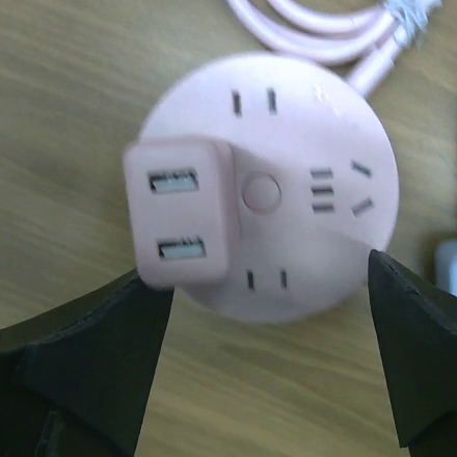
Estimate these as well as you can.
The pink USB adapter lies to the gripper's left.
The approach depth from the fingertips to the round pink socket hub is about 21 mm.
